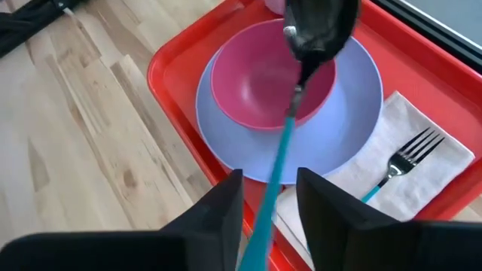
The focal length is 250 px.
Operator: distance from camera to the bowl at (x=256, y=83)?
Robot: Depth: 359 mm.
